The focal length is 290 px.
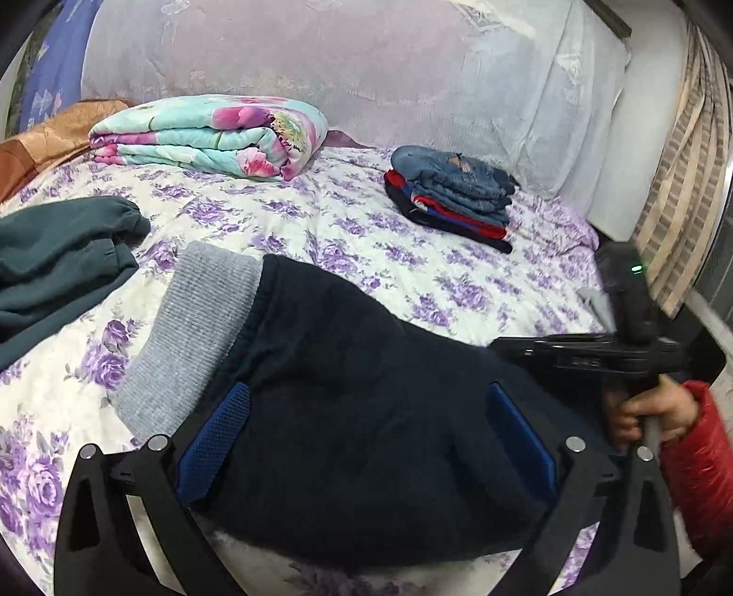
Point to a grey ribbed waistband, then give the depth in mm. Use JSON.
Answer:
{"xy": [190, 334], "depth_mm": 93}

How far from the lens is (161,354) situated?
89 millimetres

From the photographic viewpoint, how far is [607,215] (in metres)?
0.828

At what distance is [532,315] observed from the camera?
321mm

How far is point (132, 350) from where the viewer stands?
0.111 meters

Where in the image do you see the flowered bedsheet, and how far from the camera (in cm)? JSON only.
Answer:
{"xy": [285, 221], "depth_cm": 28.1}

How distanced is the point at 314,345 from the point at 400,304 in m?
0.147

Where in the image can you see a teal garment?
(55,258)

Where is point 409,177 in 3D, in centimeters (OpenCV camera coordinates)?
(7.0, -19.7, 43.8)

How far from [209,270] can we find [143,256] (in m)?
0.131

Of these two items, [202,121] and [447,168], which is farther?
[447,168]

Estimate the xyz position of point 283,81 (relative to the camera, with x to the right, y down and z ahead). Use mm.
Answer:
(-223, -587, 595)

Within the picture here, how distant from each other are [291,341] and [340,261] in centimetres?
17.8

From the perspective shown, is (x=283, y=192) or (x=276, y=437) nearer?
(x=276, y=437)

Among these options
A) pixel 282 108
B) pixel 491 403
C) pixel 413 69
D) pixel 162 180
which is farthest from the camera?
pixel 413 69

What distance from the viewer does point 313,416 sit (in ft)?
0.351

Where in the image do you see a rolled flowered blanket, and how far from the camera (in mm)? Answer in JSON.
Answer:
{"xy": [209, 136], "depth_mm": 342}

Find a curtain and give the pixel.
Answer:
[687, 184]

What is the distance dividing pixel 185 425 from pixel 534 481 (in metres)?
0.110

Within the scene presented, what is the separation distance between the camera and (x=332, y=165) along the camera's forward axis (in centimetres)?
60.3

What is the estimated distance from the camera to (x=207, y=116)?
0.324 metres

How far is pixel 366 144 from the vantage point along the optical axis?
0.744m
